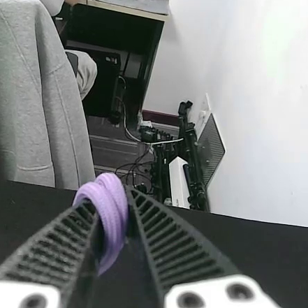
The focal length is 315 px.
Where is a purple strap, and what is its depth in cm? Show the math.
Location: (106, 213)
Endpoints: (93, 182), (119, 252)
Span in the image = √((119 − 93)² + (252 − 182)²) = 75 px
Real span ≈ 2.9 cm
Distance from the camera = focal length × real span / span in the image = 315 × 2.9 / 75 = 12.2 cm
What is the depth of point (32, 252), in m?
0.10
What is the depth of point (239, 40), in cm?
130.3
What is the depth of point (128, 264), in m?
0.44
